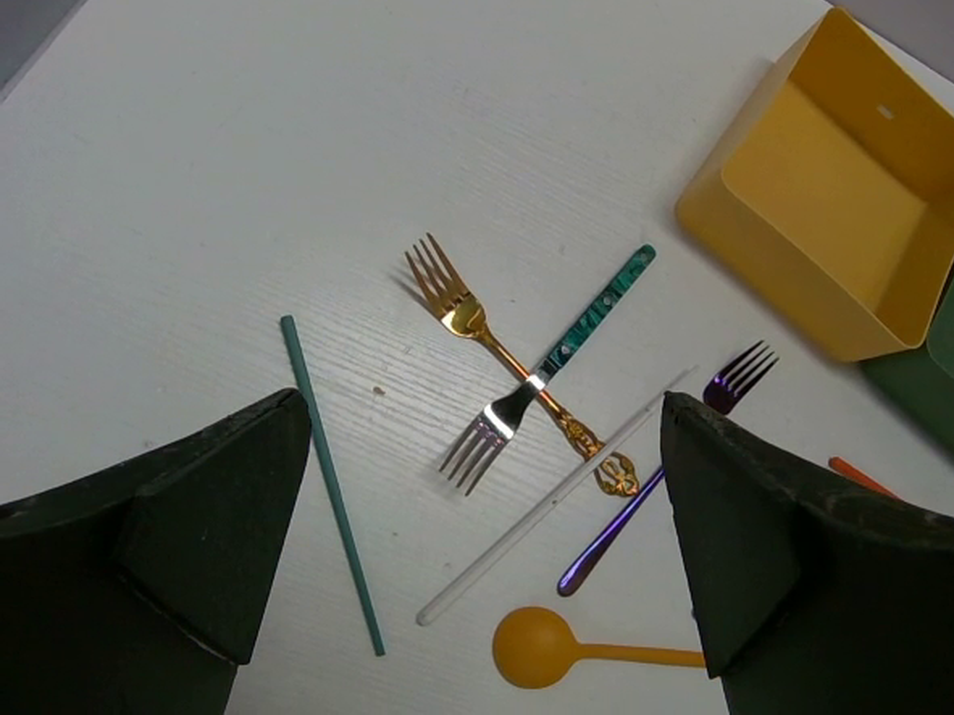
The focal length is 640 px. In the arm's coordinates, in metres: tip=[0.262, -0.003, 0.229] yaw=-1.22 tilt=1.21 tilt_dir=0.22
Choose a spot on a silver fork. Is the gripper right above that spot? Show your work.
Silver fork: pixel (486, 436)
Spot straight below the gripper: (363, 477)
Offset right in the image ≈ 0.070 m
Offset up in the image ≈ 0.025 m
Image right, in the arm's axes = (cos(yaw), sin(yaw)) = (cos(-1.22), sin(-1.22)) = (0.344, -0.939)
Image up, in the arm's axes = (-sin(yaw), cos(yaw)) = (0.939, 0.344)
Move = offset right × image right + offset up × image up = 0.070 × (0.344, -0.939) + 0.025 × (0.939, 0.344) = (0.048, -0.057) m
New position = tip + move = (0.262, -0.003) + (0.048, -0.057) = (0.310, -0.060) m
Length of the move = √(0.048² + (-0.057)²) = 0.075 m
Lined up (within 0.02 m)? 0.075 ≥ 0.02, so no
